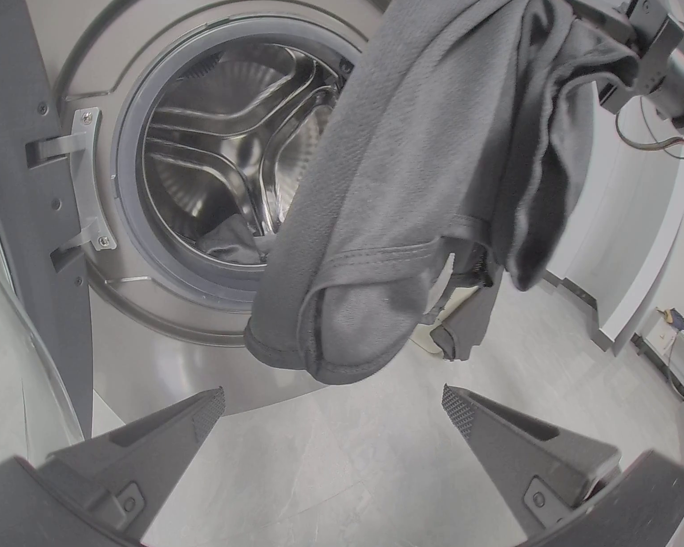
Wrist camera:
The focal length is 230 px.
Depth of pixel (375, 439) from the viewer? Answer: 45.0 cm or so.
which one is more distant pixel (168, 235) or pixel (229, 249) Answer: Pixel (229, 249) is more distant.
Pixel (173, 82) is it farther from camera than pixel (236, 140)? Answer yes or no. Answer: no
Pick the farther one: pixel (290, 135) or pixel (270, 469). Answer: Pixel (290, 135) is farther.
